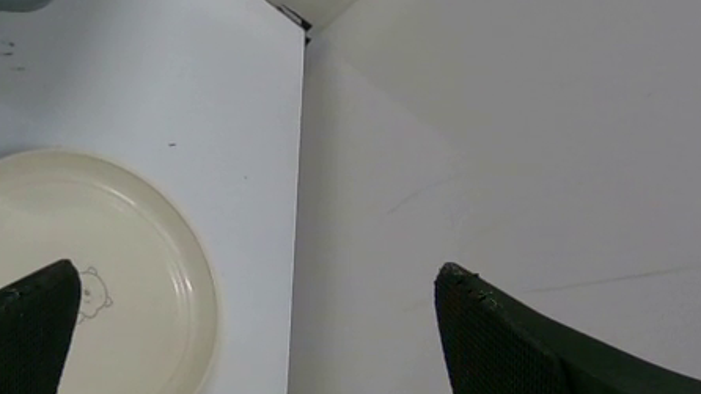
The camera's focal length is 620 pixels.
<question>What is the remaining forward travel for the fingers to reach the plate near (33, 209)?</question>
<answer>Roughly 17.8 cm ahead of the tips.</answer>
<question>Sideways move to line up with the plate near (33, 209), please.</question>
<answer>I'd say 16.1 cm to the left.</answer>
